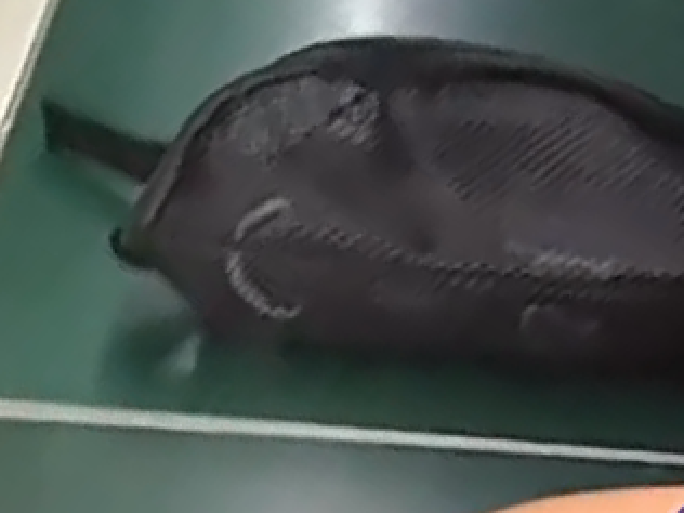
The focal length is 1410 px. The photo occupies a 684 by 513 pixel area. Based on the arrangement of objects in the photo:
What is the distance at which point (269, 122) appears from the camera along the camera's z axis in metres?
0.55

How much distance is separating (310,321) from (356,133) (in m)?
0.08

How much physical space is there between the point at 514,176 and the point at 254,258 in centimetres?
10.6

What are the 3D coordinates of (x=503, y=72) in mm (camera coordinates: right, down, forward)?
(63, -71, 550)

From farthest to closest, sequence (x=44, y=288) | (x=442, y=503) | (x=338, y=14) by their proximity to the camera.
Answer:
(x=338, y=14)
(x=44, y=288)
(x=442, y=503)

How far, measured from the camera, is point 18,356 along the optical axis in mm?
614

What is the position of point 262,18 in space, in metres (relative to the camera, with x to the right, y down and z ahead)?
(-0.059, -0.177, 1.069)

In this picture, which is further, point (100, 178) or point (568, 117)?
point (100, 178)

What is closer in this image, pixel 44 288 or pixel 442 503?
pixel 442 503

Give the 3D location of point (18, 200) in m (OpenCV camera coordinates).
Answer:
(-0.148, -0.025, 0.653)

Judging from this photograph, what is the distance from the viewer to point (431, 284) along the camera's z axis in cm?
52.4

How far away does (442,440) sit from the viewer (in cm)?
52.5

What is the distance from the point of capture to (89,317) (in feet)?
2.01

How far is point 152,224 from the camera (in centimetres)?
52.9

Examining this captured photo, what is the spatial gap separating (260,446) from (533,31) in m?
0.60

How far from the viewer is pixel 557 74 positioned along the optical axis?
544 mm

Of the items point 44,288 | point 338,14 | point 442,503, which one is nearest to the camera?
point 442,503

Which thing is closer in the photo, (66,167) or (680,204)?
(680,204)

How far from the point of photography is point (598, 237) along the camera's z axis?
1.787 feet

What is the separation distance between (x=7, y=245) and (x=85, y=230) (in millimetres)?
37

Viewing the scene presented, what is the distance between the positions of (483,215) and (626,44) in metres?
0.53

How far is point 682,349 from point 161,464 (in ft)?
0.66

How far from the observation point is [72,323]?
2.016ft
